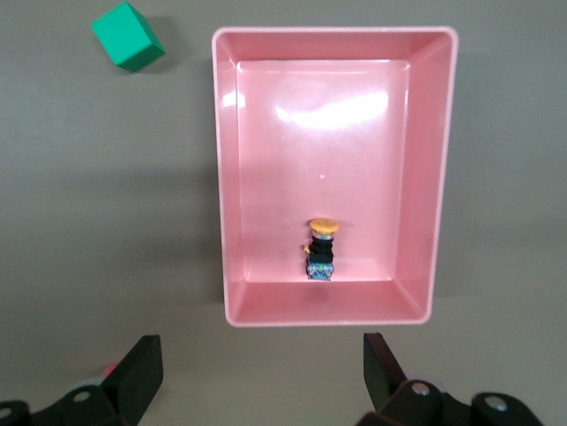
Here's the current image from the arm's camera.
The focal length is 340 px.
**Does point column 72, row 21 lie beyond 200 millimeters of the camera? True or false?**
true

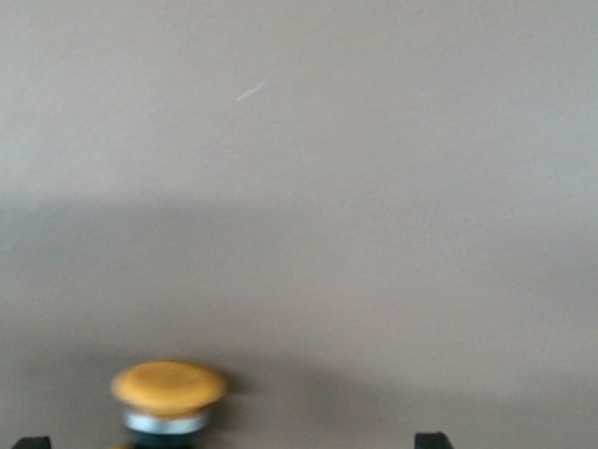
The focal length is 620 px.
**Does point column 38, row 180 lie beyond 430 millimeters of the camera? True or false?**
false

